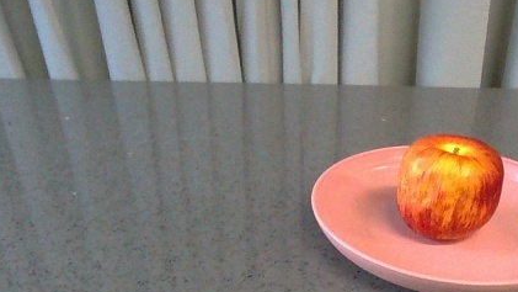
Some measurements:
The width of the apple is 67 mm.
